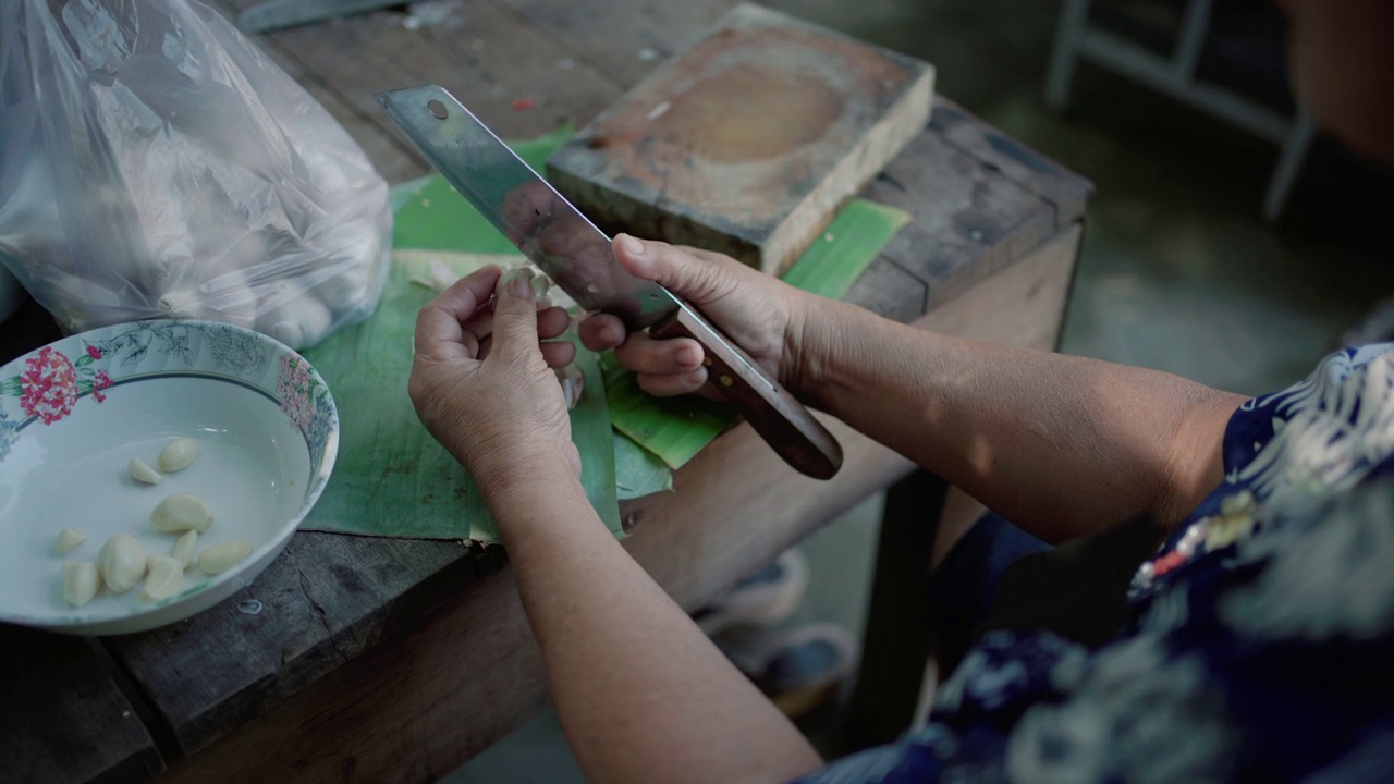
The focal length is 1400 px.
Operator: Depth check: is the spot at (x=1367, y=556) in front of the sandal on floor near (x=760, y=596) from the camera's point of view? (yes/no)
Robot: Yes.
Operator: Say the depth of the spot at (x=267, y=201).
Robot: Maybe 76.0 centimetres.
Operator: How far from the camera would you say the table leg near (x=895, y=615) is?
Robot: 113.4 centimetres or so.
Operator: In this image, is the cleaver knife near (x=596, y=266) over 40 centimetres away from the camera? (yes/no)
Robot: Yes.
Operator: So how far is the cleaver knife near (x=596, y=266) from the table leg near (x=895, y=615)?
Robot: I get 49.5 centimetres.
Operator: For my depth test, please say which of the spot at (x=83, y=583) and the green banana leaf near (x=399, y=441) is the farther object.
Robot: That would be the green banana leaf near (x=399, y=441).
